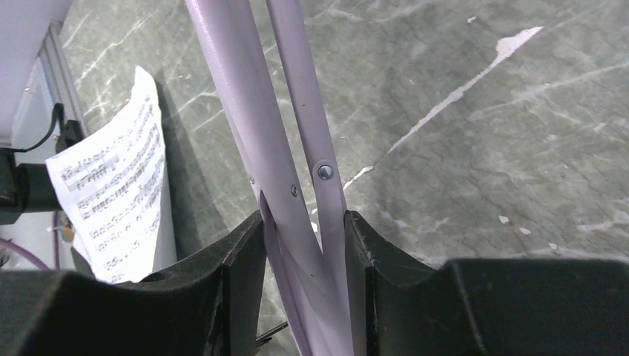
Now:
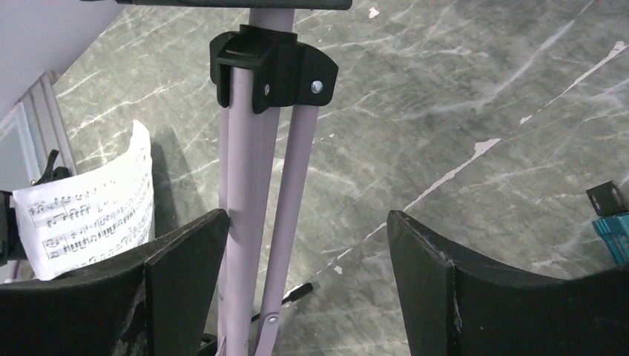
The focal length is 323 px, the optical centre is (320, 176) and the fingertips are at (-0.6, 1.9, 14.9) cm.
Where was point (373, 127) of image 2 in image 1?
[353, 35]
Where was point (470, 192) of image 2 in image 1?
[485, 119]
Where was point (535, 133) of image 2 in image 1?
[608, 7]
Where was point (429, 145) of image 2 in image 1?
[428, 52]
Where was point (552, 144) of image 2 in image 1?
out of view
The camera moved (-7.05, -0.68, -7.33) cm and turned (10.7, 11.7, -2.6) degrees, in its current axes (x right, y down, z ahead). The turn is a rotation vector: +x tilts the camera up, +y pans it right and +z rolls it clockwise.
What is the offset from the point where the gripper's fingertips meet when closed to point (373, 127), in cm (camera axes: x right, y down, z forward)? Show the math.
In image 1: (353, 35)
Lens distortion: small
With the camera's turn undone = (353, 35) rotated by (-10.7, -11.7, 2.6) degrees = (291, 102)
Shift in x = 291 - 373 = -82 px
Pixels from centre = 291 - 320 = -29 px
Depth = (focal length * move right - pixels from centre * move ahead) / shift = (323 * (-7.05) - (-29) * (-7.33)) / (-82) = (-2277.15 - 212.57) / (-82) = -2489.72 / (-82) = 30.4 cm
Right of the camera = (x - centre x) * depth / focal length = (373 - 320) * 30.4 / 323 = 5.0 cm
Down from the camera = (y - centre y) * depth / focal length = (127 - 176) * 30.4 / 323 = -4.6 cm
From the fingertips = (right, down, depth) - fingertips = (5.0, -4.6, 30.4) - (-0.6, 1.9, 14.9) = (5.6, -6.5, 15.5) cm
Between the fingers? no
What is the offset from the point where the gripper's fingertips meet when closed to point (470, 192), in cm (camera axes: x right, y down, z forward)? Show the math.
In image 1: (485, 119)
Lens distortion: small
With the camera's turn undone = (485, 119) rotated by (-10.7, -11.7, 2.6) degrees = (408, 188)
Shift in x = 408 - 470 = -62 px
Pixels from centre = 408 - 320 = 88 px
Depth = (focal length * move right - pixels from centre * move ahead) / shift = (323 * (-7.05) - 88 * (-7.33)) / (-62) = (-2277.15 - (-645.04)) / (-62) = -1632.11 / (-62) = 26.3 cm
Right of the camera = (x - centre x) * depth / focal length = (470 - 320) * 26.3 / 323 = 12.2 cm
Down from the camera = (y - centre y) * depth / focal length = (192 - 176) * 26.3 / 323 = 1.3 cm
From the fingertips = (right, down, depth) - fingertips = (12.2, 1.3, 26.3) - (-0.6, 1.9, 14.9) = (12.8, -0.6, 11.4) cm
Between the fingers? no
